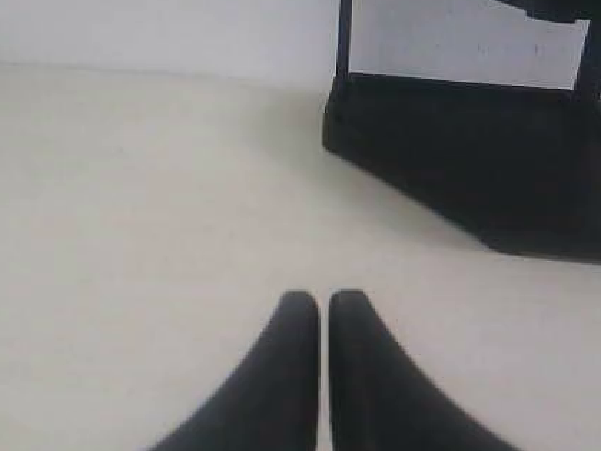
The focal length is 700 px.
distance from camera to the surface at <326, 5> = 64 centimetres
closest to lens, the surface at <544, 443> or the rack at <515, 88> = The surface at <544, 443>
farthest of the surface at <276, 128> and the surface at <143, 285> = The surface at <276, 128>
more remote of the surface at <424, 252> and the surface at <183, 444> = The surface at <424, 252>
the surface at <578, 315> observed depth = 41 centimetres
